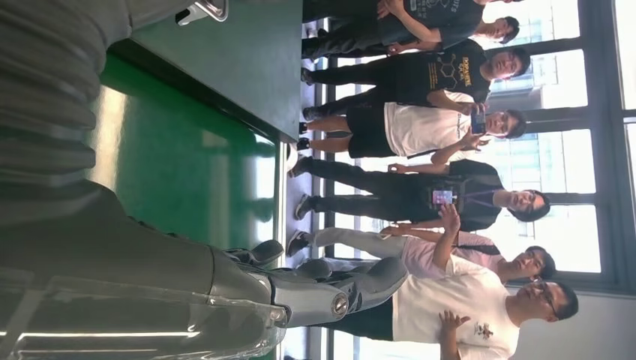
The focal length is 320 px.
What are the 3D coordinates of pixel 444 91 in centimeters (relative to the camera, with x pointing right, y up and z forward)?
(59.4, 43.2, 149.8)

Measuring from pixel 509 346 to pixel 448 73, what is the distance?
1.16 metres

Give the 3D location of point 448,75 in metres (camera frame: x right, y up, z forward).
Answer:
(0.616, 0.512, 1.506)

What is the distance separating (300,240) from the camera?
1832 mm

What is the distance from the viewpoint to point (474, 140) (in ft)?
4.79

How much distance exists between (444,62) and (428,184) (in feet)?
1.91

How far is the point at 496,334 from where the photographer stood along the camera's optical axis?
115.6cm

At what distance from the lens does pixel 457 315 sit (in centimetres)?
119.4

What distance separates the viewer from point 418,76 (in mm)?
1543

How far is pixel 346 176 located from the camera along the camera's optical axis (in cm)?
173.2

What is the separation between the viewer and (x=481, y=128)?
145.3cm

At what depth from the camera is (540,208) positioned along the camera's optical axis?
137.2cm

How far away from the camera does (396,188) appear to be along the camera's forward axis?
1623 mm

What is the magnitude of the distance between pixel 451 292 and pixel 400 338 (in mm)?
268

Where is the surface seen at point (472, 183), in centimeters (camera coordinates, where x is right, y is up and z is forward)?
(73.9, 0.5, 152.4)

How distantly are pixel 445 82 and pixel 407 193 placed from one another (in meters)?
0.55
